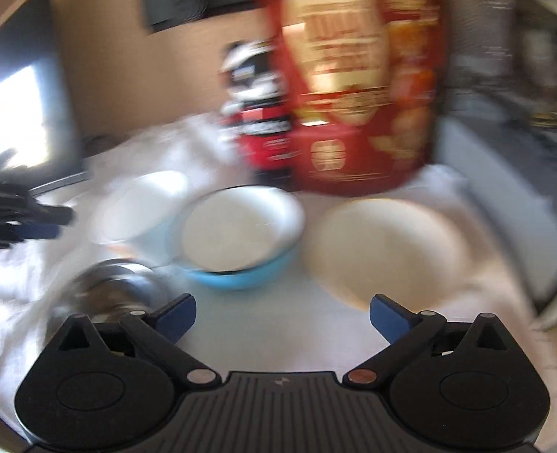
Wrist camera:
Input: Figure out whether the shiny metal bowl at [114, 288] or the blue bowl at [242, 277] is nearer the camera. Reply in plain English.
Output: When the blue bowl at [242, 277] and the shiny metal bowl at [114, 288] are compared by distance to the camera, the closer is the blue bowl.
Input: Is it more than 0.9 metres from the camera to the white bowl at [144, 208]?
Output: no
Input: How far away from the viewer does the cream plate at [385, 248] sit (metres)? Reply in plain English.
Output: From where the picture was taken, the cream plate at [385, 248] is about 0.314 metres away.
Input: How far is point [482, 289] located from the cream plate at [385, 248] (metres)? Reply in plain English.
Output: The 3D distance between point [482, 289] and the cream plate at [385, 248] comes to 0.136 metres.
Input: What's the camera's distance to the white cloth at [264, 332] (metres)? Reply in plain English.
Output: From the viewpoint of this photo, the white cloth at [264, 332] is 0.270 metres away.
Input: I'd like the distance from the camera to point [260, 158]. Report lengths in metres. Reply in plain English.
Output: Measured from the camera, point [260, 158] is 0.403 metres away.
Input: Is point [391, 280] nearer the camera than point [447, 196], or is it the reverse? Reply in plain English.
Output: Weighing point [391, 280] against point [447, 196] for camera distance, the nearer is point [391, 280].
